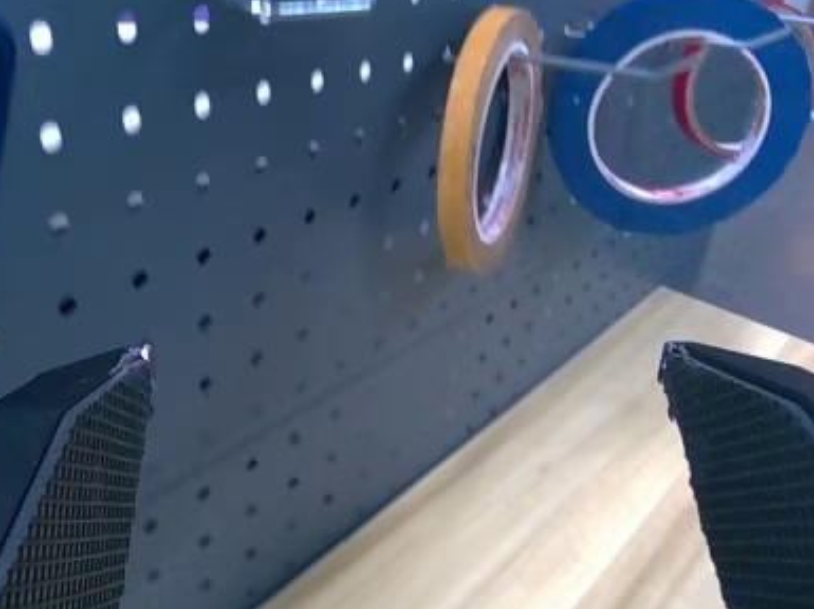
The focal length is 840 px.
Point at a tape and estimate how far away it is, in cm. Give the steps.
Pixel: (474, 223)
Edges: (472, 271), (507, 9)
Size in the image = sqrt((507 - 472)**2 + (271 - 9)**2) = 264 px
Real size ~ 9.2 cm
Distance = focal length * real size / size in the image = 840 * 9.2 / 264 = 29.3 cm
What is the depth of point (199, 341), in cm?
26.1
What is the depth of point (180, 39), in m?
0.211
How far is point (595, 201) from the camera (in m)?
0.394
